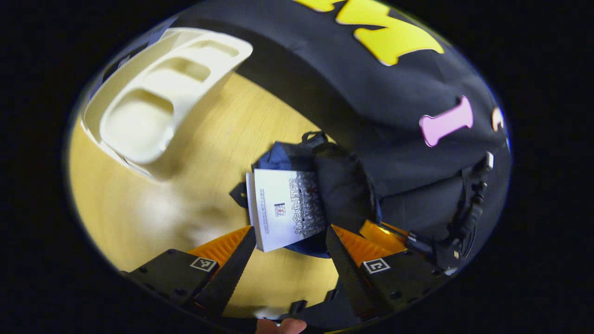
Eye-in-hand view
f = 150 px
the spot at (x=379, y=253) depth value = 0.078 m
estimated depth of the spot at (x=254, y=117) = 0.338 m
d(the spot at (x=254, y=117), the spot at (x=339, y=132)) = 0.318 m
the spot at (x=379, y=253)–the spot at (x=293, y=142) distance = 0.378 m
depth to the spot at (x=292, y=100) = 0.409 m
